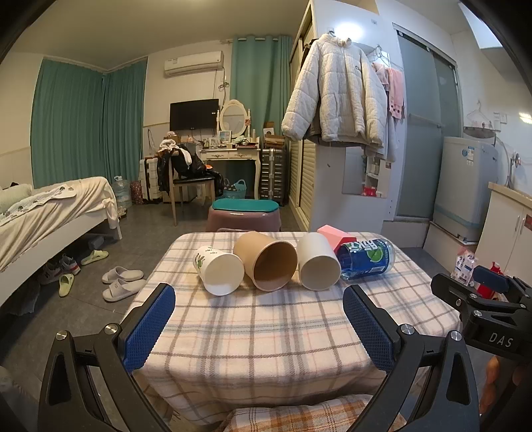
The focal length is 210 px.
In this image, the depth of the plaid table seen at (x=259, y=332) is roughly 25.0 cm.
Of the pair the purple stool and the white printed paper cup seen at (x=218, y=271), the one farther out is the purple stool.
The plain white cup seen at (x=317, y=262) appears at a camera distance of 31.7 cm.
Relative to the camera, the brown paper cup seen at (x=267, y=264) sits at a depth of 37.0 cm.
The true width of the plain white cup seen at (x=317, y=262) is 6.4 cm.
